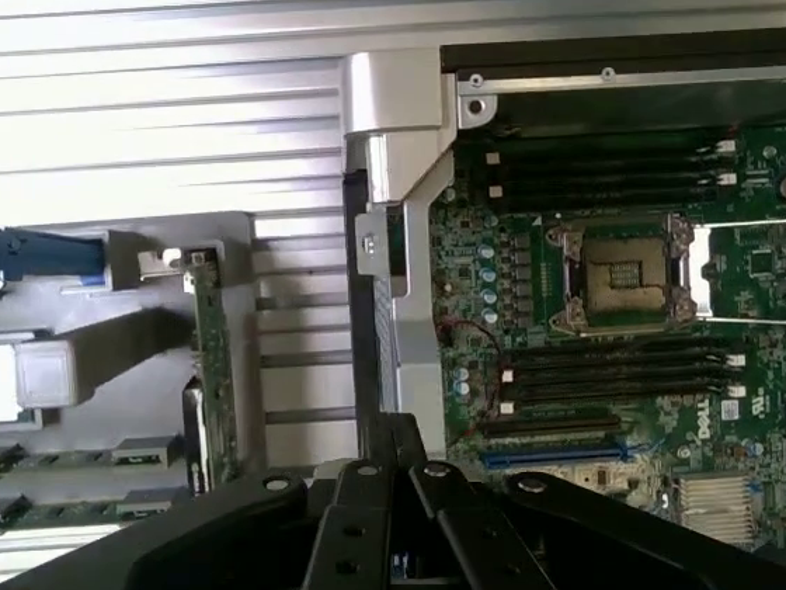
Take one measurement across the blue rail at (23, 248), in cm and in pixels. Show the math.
Real size ≈ 2.3 cm
Edge pixels: (23, 229), (23, 277)
Apparent size = 277 - 229 = 48 px
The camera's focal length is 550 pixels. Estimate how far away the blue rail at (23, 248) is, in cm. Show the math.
Depth = focal length * real size / apparent size = 550 * 2.3 / 48 = 26.4 cm
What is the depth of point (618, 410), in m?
0.37
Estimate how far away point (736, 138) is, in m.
0.35
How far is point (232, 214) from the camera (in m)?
0.37
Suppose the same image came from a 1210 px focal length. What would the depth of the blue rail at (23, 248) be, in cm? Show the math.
Depth = focal length * real size / apparent size = 1210 * 2.3 / 48 = 58.0 cm
